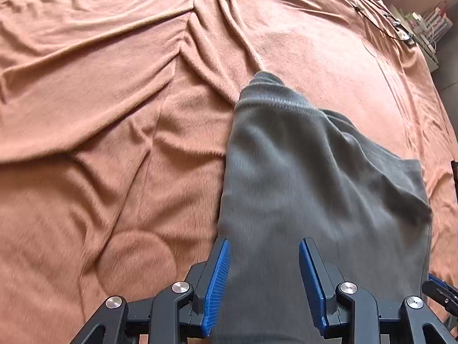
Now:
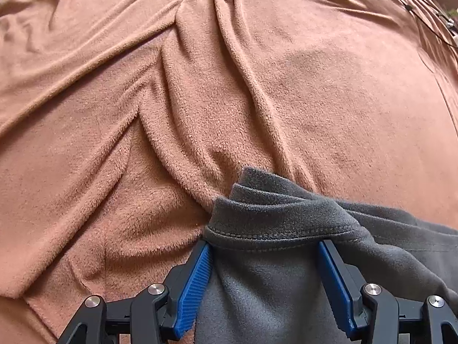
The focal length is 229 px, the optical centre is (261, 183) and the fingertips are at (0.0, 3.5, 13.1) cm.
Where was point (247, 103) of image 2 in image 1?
[244, 55]
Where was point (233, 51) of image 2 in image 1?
[234, 27]
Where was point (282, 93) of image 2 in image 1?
[263, 52]
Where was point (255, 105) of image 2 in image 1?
[250, 55]
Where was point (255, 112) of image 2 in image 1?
[249, 59]
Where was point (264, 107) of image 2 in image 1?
[255, 55]
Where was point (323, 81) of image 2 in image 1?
[288, 50]
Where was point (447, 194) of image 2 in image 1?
[387, 133]
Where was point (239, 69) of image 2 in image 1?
[239, 36]
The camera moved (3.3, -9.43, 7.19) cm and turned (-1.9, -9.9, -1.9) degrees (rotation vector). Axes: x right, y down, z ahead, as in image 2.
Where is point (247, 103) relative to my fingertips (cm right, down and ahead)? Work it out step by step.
Match in image 1: (244, 55)
Lens distortion: too large to triangulate
Estimated depth ≈ 14.0 cm
Right of the camera ≈ -0.9 cm
Down from the camera ≈ -5.1 cm
From the fingertips = (right, down, depth) - fingertips = (-0.9, -5.1, 14.0) - (0.0, 3.5, 13.1) = (-0.9, -8.6, 0.9) cm
Between the fingers? no
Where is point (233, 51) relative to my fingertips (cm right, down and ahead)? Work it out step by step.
Match in image 1: (234, 27)
Lens distortion: large, but it has little effect on this depth
Without the rotation = (234, 27) rotated by (1.9, 9.9, 1.9) degrees = (279, 16)
Shift in x = 279 - 233 = 46 px
Pixels from centre = 279 - 261 = 18 px
Depth = (focal length · move right - pixels from centre · move ahead) / shift = (229 · 3.3 - 18 · 7.19) / 46 = (755.7 - 129.42) / 46 = 626.28 / 46 = 13.6 cm
Right of the camera ≈ -1.9 cm
Down from the camera ≈ -8.9 cm
From the fingertips = (right, down, depth) - fingertips = (-1.9, -8.9, 13.6) - (0.0, 3.5, 13.1) = (-1.9, -12.4, 0.5) cm
Between the fingers? no
